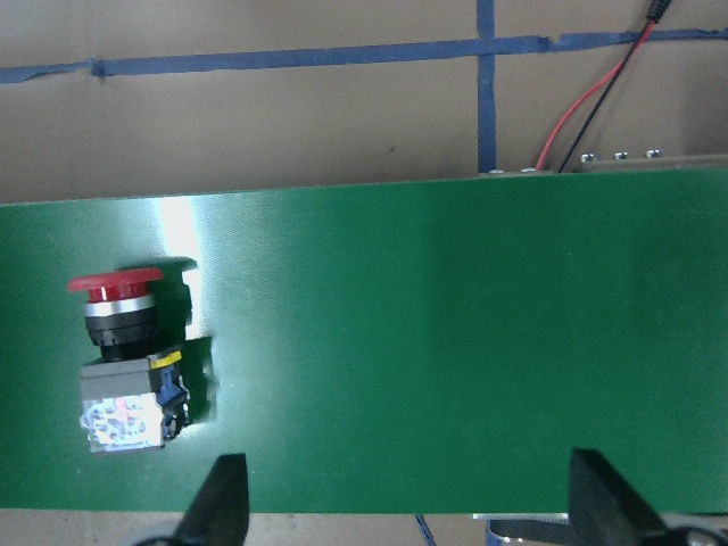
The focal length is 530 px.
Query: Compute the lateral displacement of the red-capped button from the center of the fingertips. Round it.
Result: 12cm to the left
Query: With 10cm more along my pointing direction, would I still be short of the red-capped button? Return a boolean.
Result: false
